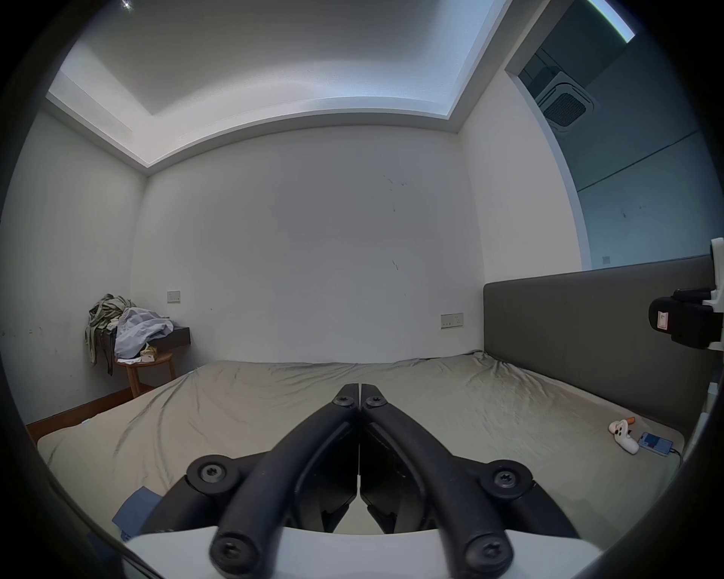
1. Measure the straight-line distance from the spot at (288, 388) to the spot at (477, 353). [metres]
1.26m
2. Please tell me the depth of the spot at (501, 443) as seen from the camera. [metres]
0.44m
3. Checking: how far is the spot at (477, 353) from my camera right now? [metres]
1.36m
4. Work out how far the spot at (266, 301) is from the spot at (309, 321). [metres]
0.34m
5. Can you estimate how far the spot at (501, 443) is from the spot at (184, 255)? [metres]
2.23m
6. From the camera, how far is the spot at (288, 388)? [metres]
0.97m
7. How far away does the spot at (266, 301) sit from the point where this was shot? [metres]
1.38m
